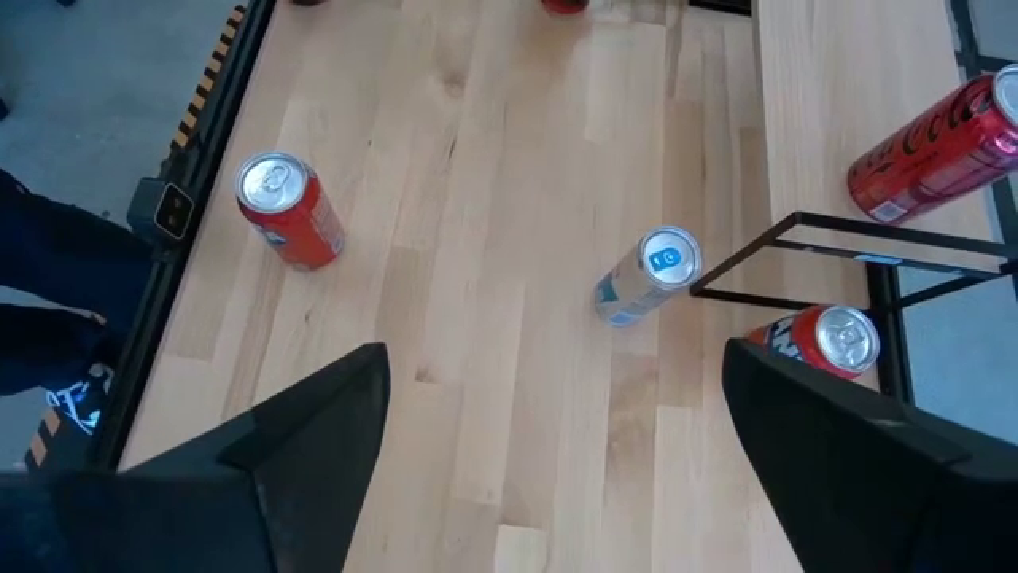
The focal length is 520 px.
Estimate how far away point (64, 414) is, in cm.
112.1
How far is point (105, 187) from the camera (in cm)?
135.5
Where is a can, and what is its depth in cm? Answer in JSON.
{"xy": [824, 336], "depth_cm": 41.5}
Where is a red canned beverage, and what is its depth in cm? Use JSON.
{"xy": [945, 156], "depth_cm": 34.7}
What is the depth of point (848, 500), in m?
0.073
